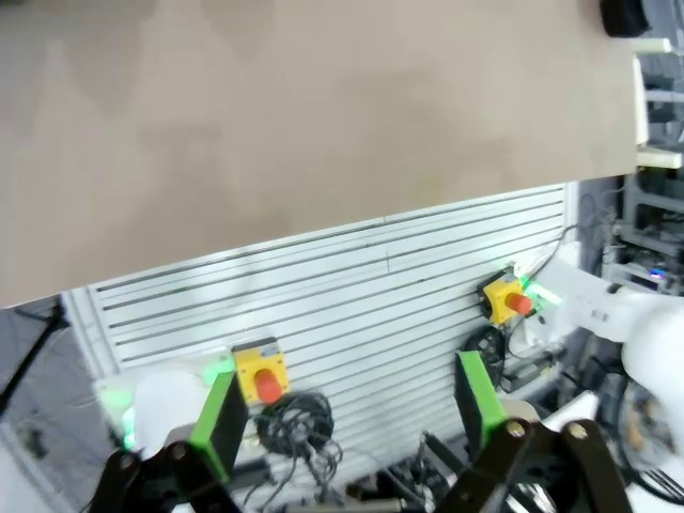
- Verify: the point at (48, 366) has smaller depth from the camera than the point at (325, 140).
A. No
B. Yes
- A. No
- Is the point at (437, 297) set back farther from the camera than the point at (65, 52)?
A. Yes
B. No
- A. Yes
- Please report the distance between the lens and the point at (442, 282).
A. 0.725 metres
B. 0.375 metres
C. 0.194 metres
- A. 0.725 metres
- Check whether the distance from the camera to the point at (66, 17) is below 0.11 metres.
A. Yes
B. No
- B. No
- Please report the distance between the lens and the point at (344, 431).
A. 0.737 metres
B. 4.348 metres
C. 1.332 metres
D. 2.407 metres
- A. 0.737 metres
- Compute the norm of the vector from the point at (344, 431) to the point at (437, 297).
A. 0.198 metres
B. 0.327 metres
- B. 0.327 metres
